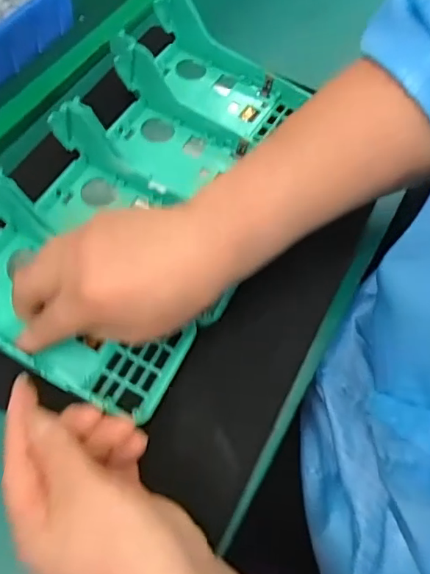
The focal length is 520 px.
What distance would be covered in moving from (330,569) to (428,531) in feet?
0.599

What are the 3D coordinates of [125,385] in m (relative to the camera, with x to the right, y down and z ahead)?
(-0.055, 0.059, 0.319)

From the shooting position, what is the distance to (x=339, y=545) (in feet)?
1.192

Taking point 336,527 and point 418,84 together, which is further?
point 336,527

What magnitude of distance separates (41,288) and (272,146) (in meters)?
0.152

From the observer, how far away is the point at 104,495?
0.235m

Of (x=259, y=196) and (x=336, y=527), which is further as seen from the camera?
(x=336, y=527)

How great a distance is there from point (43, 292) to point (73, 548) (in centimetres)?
12.5

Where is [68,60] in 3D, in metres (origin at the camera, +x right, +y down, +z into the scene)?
(-0.132, -0.204, 0.436)

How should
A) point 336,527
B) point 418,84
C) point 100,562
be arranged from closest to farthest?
1. point 100,562
2. point 418,84
3. point 336,527

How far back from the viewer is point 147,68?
0.381 m

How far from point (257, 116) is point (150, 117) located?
0.089 metres

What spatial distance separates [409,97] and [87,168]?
228mm

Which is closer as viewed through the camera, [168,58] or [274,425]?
[274,425]

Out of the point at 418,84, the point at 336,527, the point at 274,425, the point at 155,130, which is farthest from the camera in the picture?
the point at 155,130

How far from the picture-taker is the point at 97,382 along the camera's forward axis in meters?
0.320

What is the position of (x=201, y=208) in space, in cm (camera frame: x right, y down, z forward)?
(-0.8, -4.4, 28.5)

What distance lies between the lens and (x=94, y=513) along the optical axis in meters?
0.230

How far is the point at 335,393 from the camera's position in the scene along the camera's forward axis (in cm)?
36.6

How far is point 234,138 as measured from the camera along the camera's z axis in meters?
0.401

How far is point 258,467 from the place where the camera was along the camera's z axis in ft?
1.041

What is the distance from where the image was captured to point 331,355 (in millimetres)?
382

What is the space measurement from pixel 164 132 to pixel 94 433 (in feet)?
0.805
